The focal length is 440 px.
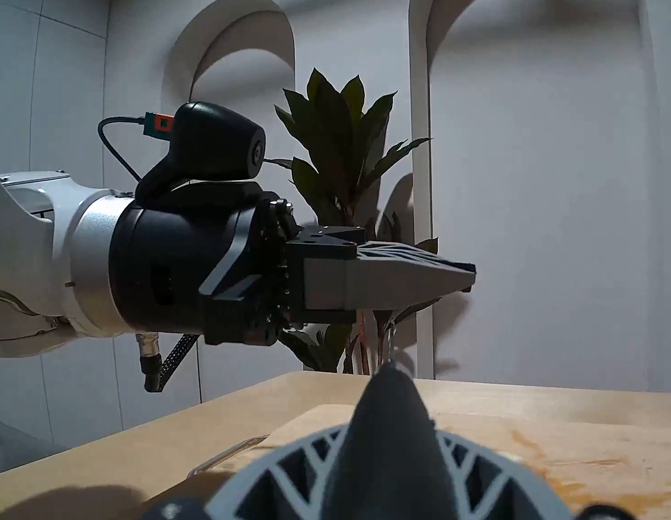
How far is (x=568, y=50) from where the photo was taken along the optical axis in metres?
1.480

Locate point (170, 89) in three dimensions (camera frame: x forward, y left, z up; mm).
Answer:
(2288, 838, 865)

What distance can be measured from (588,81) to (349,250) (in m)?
1.642

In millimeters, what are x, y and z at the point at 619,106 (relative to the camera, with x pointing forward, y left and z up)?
(1388, -958, 547)

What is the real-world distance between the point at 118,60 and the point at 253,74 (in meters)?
0.845

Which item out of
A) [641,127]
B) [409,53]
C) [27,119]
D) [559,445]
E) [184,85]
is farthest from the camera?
[184,85]

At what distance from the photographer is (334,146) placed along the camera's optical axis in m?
1.407

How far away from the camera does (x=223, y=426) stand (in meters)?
0.430

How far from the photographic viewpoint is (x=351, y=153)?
144.1 centimetres

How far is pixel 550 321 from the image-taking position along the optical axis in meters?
1.490

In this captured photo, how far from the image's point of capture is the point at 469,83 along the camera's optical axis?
5.474ft

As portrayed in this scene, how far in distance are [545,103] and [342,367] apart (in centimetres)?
119.7

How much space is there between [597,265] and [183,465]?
1489 mm

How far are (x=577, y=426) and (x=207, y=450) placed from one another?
311 millimetres

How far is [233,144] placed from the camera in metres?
0.215

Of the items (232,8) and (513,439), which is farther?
(232,8)

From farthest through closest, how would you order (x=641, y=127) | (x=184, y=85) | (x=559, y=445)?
(x=184, y=85), (x=641, y=127), (x=559, y=445)

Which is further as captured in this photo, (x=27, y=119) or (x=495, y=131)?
(x=27, y=119)

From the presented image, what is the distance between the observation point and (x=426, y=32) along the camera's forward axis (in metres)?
1.756

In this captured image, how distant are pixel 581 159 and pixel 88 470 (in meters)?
1.623

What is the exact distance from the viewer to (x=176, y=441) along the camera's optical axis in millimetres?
395

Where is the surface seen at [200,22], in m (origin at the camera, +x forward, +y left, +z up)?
(2.189, 0.670, 1.163)

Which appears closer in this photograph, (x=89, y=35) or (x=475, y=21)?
(x=475, y=21)
